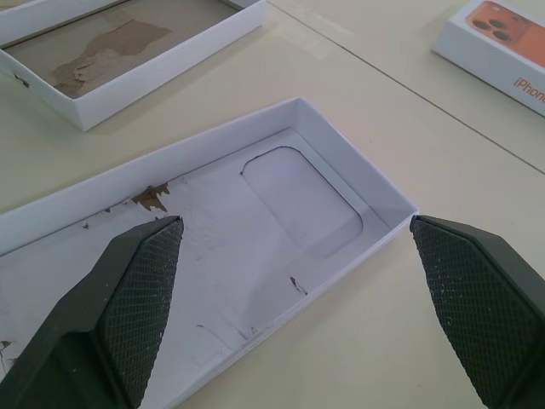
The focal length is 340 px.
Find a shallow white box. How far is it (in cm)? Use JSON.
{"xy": [284, 208], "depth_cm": 18.9}
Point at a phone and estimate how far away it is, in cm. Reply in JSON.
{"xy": [512, 30], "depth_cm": 29.2}
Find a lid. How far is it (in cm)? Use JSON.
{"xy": [487, 291], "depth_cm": 6.8}
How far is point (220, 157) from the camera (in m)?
0.20
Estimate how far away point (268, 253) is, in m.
0.17
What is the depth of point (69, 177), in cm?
17.7
